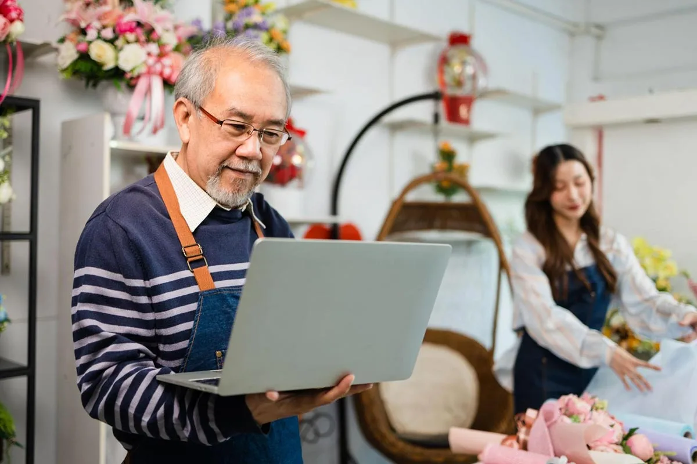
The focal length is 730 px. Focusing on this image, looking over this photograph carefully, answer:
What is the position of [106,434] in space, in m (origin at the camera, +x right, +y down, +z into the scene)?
(-0.73, 0.61, 2.18)

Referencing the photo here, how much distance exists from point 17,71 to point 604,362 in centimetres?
204

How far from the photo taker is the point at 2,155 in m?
2.21

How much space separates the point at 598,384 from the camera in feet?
7.45

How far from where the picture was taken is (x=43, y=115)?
2.33m

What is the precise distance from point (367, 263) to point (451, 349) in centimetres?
266

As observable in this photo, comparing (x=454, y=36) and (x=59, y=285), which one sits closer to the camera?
(x=59, y=285)

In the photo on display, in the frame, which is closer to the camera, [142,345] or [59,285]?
[142,345]

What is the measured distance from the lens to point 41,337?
235 centimetres

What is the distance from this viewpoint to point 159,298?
127 centimetres

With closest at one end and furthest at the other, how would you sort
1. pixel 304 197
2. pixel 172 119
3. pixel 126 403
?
1. pixel 126 403
2. pixel 172 119
3. pixel 304 197

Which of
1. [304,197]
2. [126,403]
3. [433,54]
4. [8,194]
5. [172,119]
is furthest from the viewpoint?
[433,54]

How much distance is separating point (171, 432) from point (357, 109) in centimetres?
256

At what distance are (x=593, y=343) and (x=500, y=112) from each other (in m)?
2.25

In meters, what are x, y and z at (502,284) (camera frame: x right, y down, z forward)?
(0.95, 0.33, 4.49)

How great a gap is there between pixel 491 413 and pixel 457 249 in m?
0.88

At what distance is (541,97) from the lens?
15.4 ft

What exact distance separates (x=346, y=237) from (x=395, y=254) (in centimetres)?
219

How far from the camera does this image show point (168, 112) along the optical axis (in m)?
2.60

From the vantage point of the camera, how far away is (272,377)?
1057 mm

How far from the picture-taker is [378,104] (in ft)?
11.9

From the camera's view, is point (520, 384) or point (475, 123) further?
point (475, 123)

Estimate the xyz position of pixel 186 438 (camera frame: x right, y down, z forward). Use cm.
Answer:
(-26, 33, 115)
